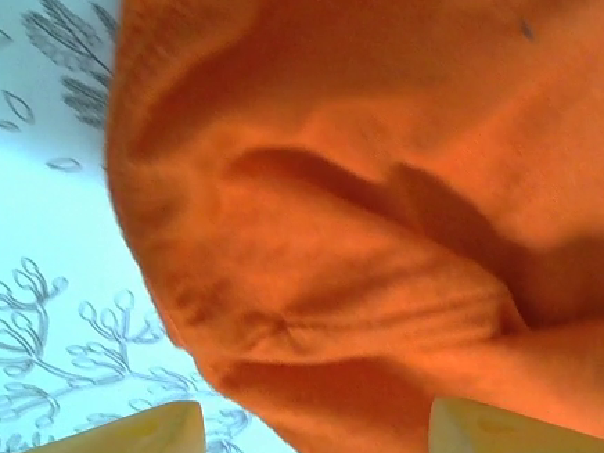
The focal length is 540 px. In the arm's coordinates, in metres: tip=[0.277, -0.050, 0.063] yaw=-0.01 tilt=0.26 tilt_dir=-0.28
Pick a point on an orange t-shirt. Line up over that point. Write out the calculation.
Orange t-shirt: at (414, 100)
Going straight down, the gripper lands at: (285, 325)
Gap right in the picture ~ 0.031 m
Gap up in the picture ~ 0.044 m
Picture right, in the arm's axes = (cos(yaw), sin(yaw)) = (cos(-0.01), sin(-0.01)) = (1.000, -0.010)
Picture up, in the arm's axes = (-sin(yaw), cos(yaw)) = (0.010, 1.000)
Move = gap right * picture right + gap up * picture up = 0.031 * (1.000, -0.010) + 0.044 * (0.010, 1.000) = (0.031, 0.044) m
Goal = tip + move = (0.277, -0.050) + (0.031, 0.044) = (0.308, -0.006) m
Length of the move = sqrt(0.031**2 + 0.044**2) = 0.054 m
Lined up to begin with (within 0.02 m)? 0.054 >= 0.02, so no
